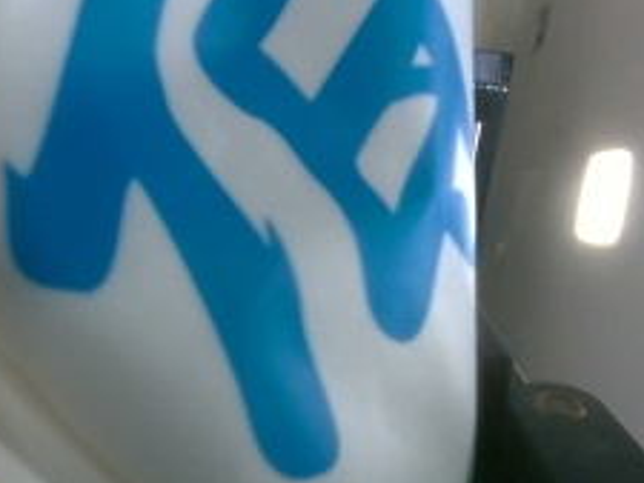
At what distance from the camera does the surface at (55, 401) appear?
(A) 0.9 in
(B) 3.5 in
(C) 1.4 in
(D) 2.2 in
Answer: D
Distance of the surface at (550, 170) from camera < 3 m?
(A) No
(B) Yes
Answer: B
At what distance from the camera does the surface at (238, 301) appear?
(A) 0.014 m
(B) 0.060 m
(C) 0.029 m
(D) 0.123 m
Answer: B
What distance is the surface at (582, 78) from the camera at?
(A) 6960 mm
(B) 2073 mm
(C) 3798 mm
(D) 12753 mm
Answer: B
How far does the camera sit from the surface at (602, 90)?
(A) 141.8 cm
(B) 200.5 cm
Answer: B
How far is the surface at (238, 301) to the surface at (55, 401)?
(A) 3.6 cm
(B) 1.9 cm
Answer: B
